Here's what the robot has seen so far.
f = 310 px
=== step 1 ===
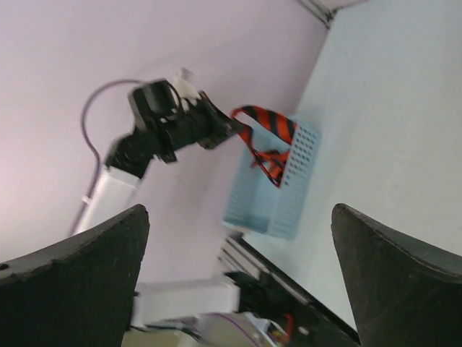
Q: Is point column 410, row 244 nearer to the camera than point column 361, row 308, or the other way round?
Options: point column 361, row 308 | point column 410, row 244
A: point column 410, row 244
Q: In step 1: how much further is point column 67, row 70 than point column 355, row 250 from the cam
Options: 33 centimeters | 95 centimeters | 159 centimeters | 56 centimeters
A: 56 centimeters
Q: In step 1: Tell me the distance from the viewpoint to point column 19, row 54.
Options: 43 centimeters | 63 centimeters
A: 63 centimeters
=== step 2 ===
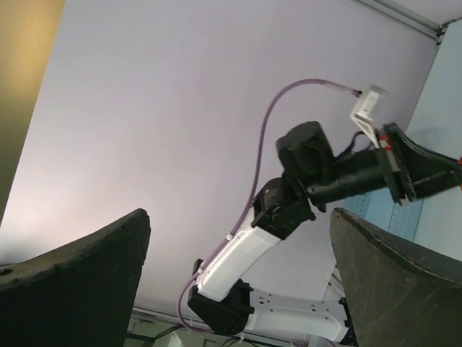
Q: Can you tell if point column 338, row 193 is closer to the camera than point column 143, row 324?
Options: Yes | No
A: Yes
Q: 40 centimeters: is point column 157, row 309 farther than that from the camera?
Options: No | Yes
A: Yes
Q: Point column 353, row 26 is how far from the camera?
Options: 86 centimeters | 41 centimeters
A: 86 centimeters
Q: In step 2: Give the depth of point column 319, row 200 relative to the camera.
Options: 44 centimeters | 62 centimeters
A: 44 centimeters
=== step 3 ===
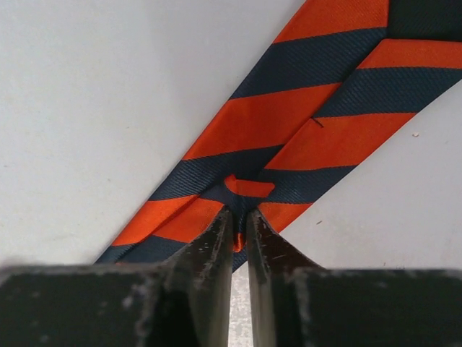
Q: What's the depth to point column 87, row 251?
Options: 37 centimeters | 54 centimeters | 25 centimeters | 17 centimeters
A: 17 centimeters
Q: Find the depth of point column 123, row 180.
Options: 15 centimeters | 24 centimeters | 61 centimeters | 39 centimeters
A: 15 centimeters
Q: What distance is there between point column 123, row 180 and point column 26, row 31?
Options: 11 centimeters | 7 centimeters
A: 7 centimeters
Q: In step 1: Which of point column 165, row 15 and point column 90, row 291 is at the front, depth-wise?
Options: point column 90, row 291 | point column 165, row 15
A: point column 90, row 291
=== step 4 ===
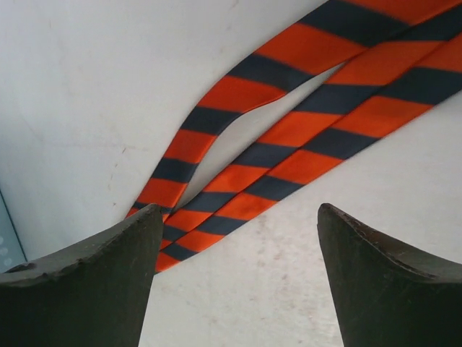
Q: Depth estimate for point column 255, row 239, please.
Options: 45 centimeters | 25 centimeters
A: 25 centimeters
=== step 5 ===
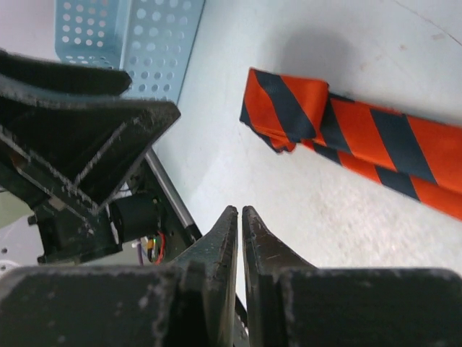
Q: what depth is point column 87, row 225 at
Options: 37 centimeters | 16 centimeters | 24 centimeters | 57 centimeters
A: 37 centimeters
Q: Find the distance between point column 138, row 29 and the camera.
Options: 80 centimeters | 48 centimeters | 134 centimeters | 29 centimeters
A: 29 centimeters
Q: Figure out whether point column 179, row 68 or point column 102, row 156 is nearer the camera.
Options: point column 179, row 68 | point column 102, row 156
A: point column 102, row 156
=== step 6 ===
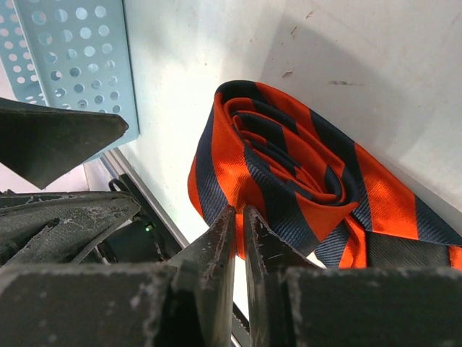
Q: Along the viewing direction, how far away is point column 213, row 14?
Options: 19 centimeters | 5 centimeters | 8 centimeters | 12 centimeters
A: 19 centimeters
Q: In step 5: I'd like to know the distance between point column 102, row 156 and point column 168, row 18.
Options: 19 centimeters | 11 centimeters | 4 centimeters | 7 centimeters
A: 19 centimeters
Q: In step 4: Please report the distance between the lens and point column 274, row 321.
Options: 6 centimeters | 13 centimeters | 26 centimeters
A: 26 centimeters
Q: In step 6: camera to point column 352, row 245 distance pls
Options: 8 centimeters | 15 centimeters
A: 15 centimeters
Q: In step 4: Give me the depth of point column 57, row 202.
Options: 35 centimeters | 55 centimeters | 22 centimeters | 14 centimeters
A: 35 centimeters
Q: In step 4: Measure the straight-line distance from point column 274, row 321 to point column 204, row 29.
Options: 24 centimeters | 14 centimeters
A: 24 centimeters
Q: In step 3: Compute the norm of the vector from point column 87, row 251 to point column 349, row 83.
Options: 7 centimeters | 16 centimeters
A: 16 centimeters
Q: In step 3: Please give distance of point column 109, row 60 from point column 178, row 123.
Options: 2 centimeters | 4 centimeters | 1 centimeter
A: 4 centimeters
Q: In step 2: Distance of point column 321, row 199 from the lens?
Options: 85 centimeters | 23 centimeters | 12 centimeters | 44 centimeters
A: 44 centimeters
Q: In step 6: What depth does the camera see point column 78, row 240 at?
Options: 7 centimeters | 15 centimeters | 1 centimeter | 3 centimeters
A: 15 centimeters
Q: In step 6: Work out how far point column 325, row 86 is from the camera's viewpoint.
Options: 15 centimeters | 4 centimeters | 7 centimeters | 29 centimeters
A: 15 centimeters
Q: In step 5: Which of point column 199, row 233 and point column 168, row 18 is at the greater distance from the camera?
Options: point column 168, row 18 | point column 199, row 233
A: point column 199, row 233
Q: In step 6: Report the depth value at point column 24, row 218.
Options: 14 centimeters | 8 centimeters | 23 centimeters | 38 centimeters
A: 14 centimeters
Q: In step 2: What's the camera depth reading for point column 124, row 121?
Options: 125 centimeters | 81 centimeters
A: 81 centimeters
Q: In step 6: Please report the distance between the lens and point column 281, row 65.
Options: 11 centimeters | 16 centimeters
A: 16 centimeters
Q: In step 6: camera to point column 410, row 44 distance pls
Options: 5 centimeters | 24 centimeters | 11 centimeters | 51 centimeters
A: 11 centimeters
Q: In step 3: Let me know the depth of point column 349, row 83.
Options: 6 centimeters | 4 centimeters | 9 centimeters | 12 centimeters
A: 12 centimeters
